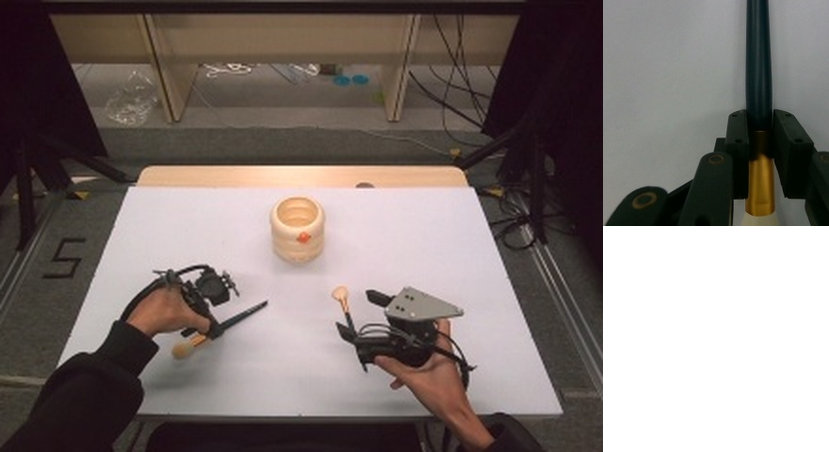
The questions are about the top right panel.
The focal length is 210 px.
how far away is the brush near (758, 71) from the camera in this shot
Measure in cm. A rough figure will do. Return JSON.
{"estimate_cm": 8}
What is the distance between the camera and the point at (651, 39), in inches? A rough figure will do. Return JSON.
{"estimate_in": 4}
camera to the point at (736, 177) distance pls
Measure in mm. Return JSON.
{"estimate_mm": 74}
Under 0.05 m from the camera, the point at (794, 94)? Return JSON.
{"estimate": false}
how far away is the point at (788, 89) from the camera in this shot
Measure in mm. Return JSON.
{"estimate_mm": 102}
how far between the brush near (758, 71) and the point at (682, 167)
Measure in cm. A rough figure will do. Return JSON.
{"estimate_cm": 7}
